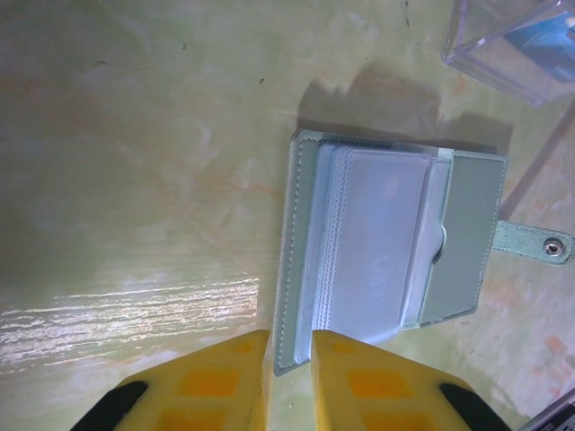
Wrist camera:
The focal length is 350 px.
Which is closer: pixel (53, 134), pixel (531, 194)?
pixel (53, 134)
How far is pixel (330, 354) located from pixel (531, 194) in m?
0.255 meters
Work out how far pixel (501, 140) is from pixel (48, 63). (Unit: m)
0.235 meters
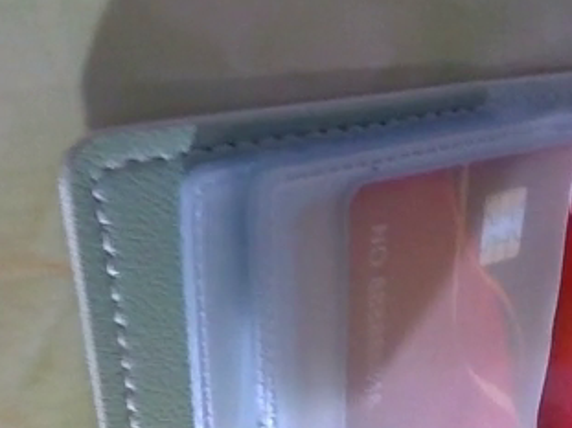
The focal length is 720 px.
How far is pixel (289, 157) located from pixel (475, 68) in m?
0.036 meters
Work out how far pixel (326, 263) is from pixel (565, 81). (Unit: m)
0.051 meters
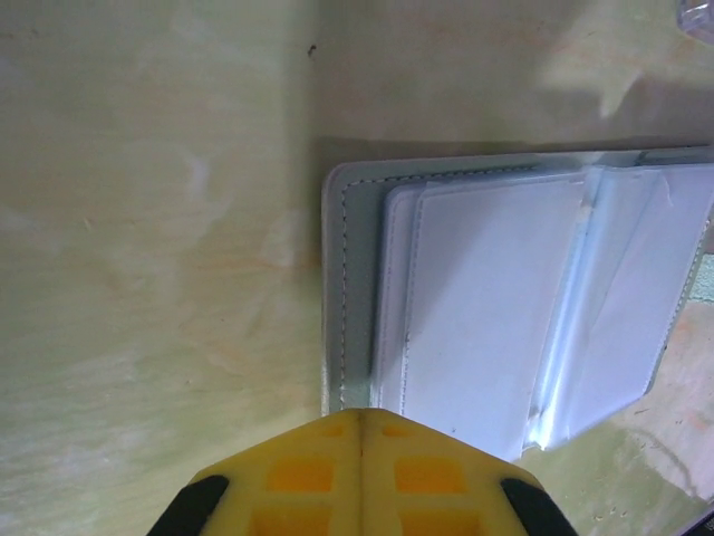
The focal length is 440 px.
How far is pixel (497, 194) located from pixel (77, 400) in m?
0.089 meters
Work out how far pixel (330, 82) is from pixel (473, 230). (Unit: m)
0.042 meters
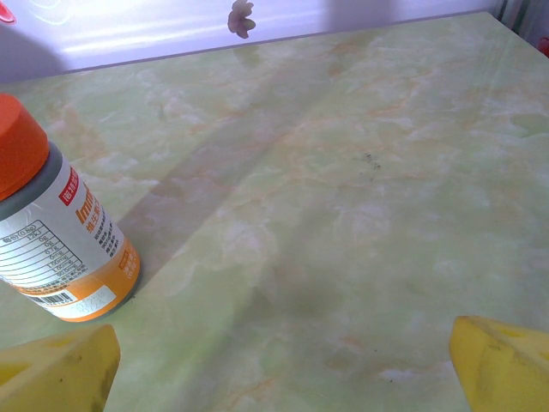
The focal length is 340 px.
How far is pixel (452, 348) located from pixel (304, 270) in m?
0.099 meters
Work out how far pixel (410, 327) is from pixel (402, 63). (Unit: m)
0.264 meters
